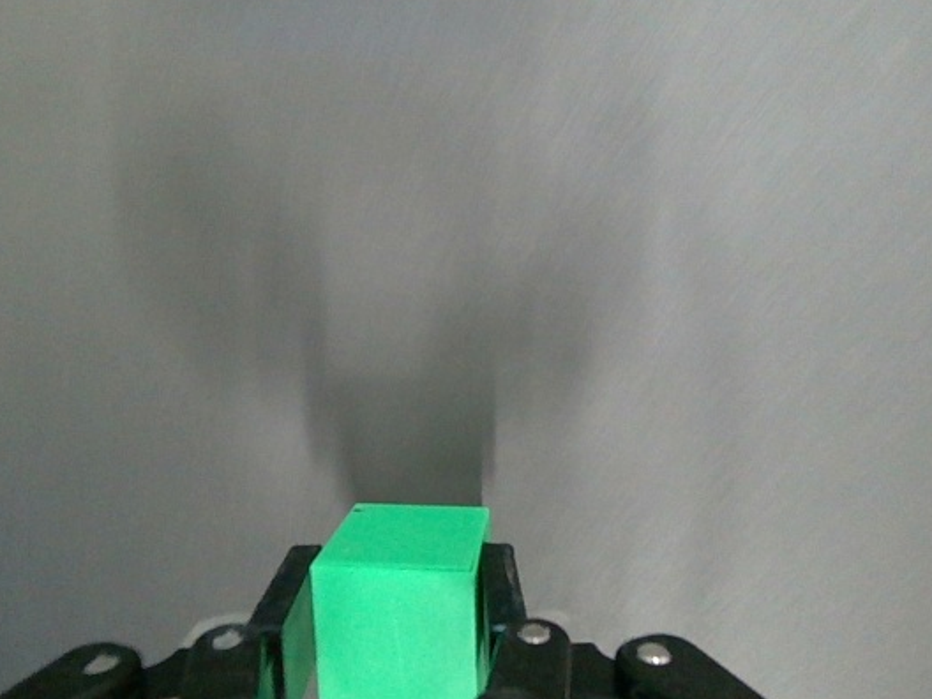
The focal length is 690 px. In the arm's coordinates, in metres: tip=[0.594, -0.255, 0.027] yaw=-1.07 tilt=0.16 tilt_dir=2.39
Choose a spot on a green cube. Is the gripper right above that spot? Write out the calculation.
Green cube: pixel (398, 611)
Where the gripper would land: (402, 614)
Error right in the picture ≈ 0.004 m
Error up in the picture ≈ 0.014 m
Picture right, in the arm's axes = (cos(yaw), sin(yaw)) = (cos(-1.07), sin(-1.07)) = (0.480, -0.877)
Picture up, in the arm's axes = (-sin(yaw), cos(yaw)) = (0.877, 0.480)
Move = error right × picture right + error up × picture up = 0.004 × (0.480, -0.877) + 0.014 × (0.877, 0.480) = (0.014, 0.003) m
Goal = tip + move = (0.594, -0.255) + (0.014, 0.003) = (0.608, -0.252) m
Length of the move = √(0.014² + 0.003²) = 0.014 m
Lined up (within 0.02 m)? 0.014 < 0.02, so yes
